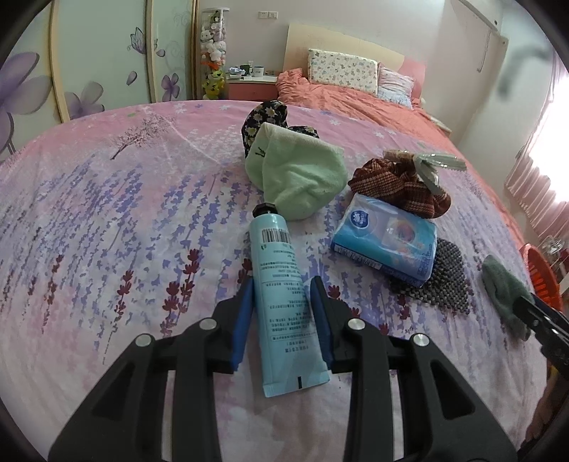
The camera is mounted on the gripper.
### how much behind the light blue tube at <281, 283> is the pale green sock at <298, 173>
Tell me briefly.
Estimated 4.9 centimetres.

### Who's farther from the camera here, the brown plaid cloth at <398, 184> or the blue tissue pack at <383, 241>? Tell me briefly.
The brown plaid cloth is further away.

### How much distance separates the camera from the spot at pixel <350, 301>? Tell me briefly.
13.3 centimetres from the camera.

